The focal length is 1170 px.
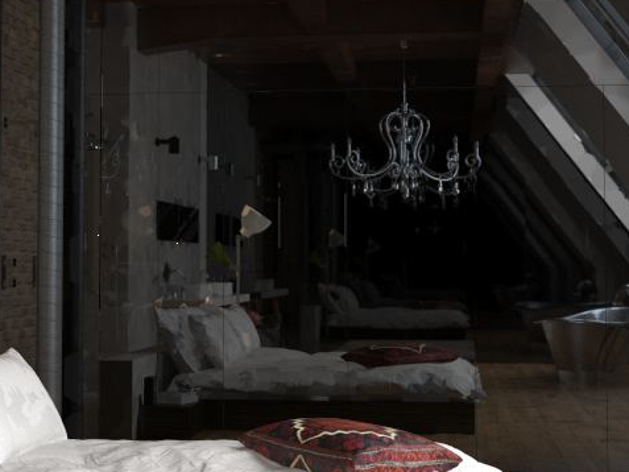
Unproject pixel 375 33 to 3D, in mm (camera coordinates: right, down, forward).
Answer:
(320, -1068, 6146)

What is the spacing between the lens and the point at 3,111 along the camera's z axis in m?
6.38

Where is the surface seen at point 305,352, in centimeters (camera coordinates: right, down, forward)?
(-5, 61, 615)

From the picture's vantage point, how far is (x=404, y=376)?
608 cm

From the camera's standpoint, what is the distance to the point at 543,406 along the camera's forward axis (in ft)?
19.7

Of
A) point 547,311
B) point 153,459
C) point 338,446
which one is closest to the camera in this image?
point 338,446

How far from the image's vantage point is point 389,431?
3.90 meters

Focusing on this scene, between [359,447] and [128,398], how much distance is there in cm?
277

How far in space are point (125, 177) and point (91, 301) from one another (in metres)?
0.69

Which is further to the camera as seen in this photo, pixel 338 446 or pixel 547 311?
pixel 547 311

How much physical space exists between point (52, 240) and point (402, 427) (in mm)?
2063

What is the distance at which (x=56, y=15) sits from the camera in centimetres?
611

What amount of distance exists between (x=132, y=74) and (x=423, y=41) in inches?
62.0

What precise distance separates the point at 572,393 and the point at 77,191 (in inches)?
111

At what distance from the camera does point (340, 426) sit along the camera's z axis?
3.99 m

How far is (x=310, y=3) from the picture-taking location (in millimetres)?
6190

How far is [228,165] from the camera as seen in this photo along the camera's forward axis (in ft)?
20.4

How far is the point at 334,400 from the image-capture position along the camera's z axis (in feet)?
20.1

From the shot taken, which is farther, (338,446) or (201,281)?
(201,281)

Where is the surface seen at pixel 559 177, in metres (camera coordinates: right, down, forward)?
(1.26, -0.30, 6.01)

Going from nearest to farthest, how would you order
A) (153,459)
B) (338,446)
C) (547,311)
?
1. (338,446)
2. (153,459)
3. (547,311)

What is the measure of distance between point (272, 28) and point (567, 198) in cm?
179

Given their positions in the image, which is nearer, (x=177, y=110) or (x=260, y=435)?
(x=260, y=435)
